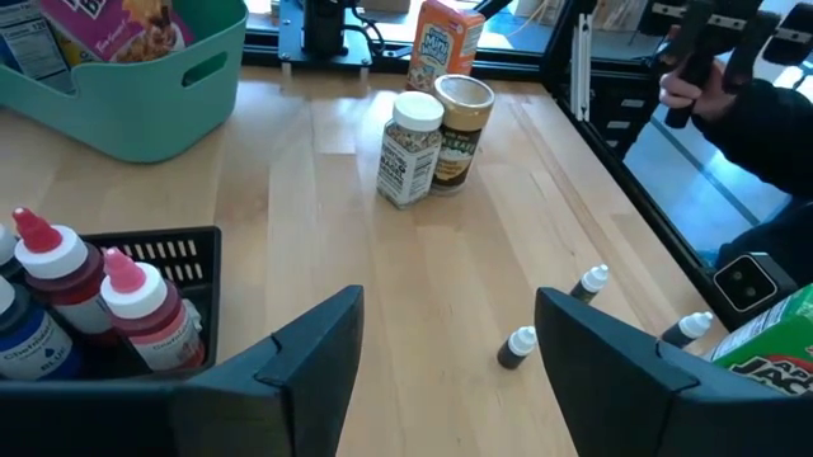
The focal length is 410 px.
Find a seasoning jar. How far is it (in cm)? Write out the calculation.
Position in the image: (410, 147)
Opposite edges: (402, 208), (418, 93)
Size in pixels = √((418 − 402)² + (208 − 93)²) = 116 px
Actual size ≈ 11.3 cm
Distance = focal length × actual size / size in pixels = 410 × 11.3 / 116 = 39.9 cm
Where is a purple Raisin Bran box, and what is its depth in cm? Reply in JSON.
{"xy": [128, 31], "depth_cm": 34.9}
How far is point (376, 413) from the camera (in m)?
0.29
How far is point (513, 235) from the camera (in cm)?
42.9
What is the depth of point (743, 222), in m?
1.94
